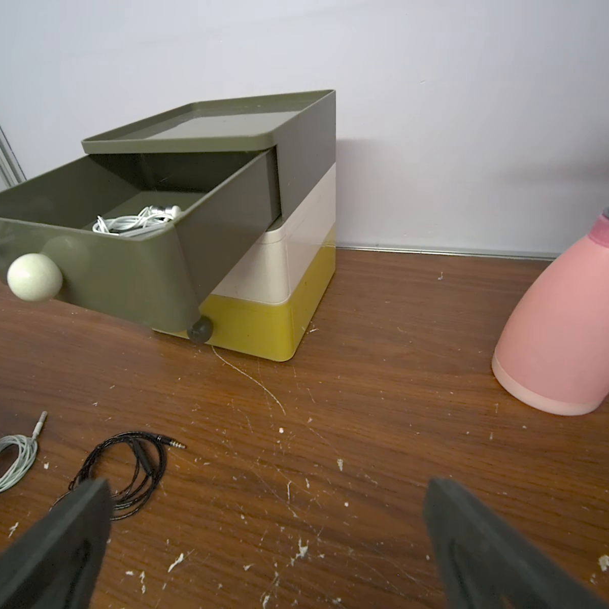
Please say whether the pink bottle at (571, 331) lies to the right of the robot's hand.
yes

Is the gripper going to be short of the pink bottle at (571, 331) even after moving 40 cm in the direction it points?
no

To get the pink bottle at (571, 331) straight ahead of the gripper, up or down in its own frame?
down

